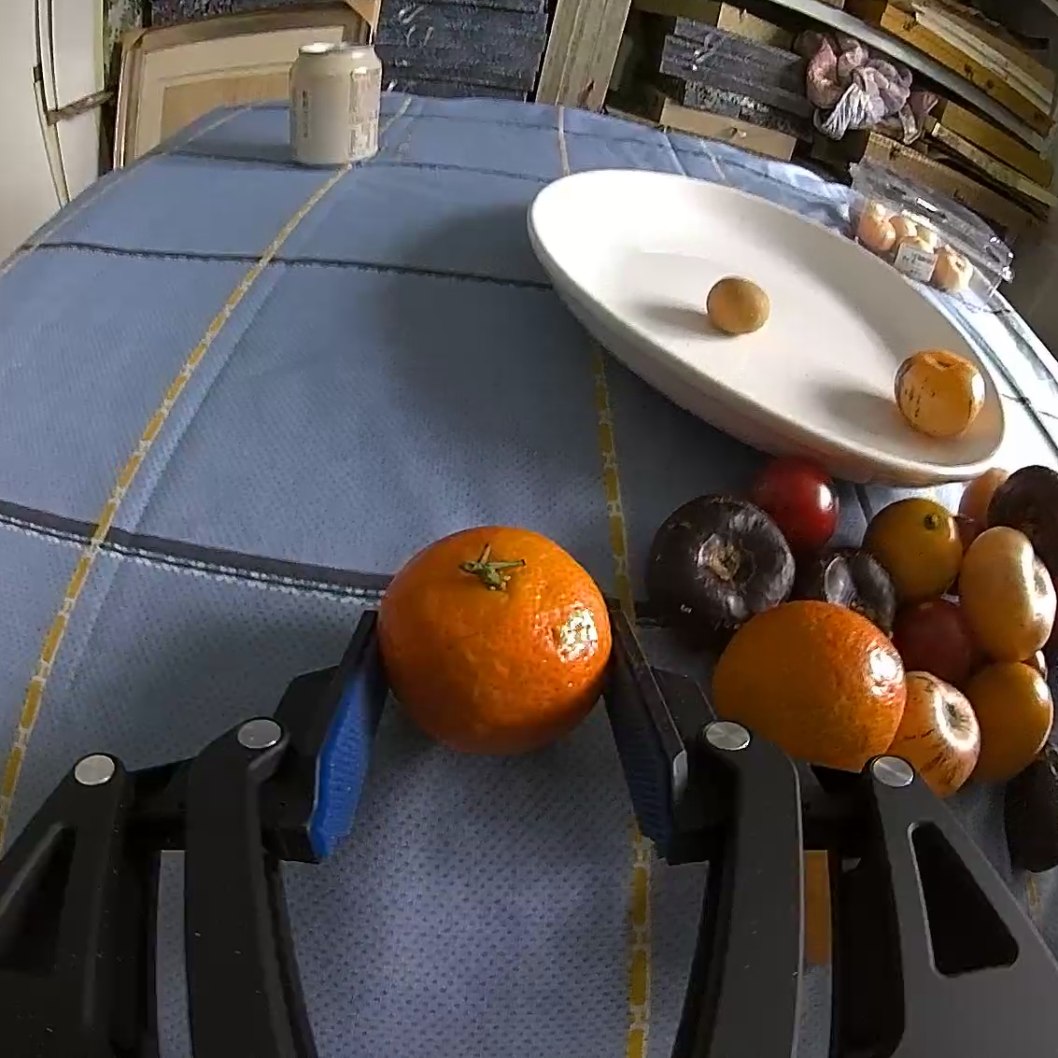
In the camera's view, which way would the small tan fruit located at (734, 305) need to slide to line up with the large orange located at (495, 638): left or right? Left
Is it wrong to say the small tan fruit located at (734, 305) isn't to the right of the large orange located at (495, 638)? Yes
If the small tan fruit located at (734, 305) is ranked as less distant from the camera than the large orange located at (495, 638), is that ranking correct or wrong? Wrong
